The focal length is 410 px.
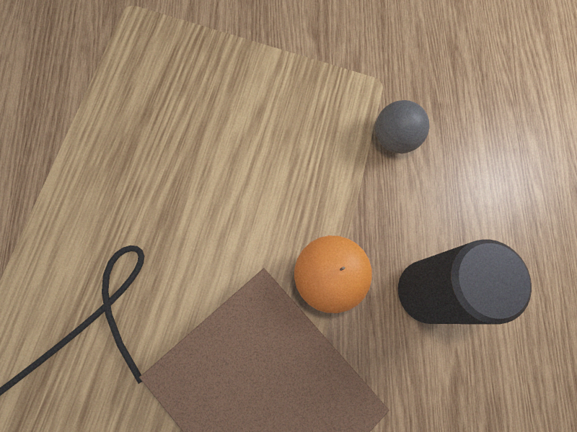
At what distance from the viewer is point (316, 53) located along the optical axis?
49.5cm

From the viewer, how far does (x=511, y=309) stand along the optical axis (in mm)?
315

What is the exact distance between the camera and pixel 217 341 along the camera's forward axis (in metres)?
0.377

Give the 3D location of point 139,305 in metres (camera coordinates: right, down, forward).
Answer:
(-0.144, 0.087, 0.401)

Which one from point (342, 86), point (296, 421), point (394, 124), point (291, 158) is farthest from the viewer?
point (342, 86)

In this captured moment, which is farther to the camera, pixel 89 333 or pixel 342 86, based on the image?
pixel 342 86

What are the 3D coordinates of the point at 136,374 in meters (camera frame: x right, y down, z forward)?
(-0.139, 0.145, 0.380)

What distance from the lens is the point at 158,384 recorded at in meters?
0.363

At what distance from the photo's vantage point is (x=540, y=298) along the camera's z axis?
449mm

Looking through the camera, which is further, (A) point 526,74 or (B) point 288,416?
(A) point 526,74

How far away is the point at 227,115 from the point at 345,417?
329mm

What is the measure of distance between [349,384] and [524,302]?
165mm

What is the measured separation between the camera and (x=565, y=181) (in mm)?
489

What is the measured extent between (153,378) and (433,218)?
0.327 meters

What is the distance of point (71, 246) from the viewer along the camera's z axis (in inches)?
16.07

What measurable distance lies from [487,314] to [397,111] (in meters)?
0.218

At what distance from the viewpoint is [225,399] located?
36.5cm
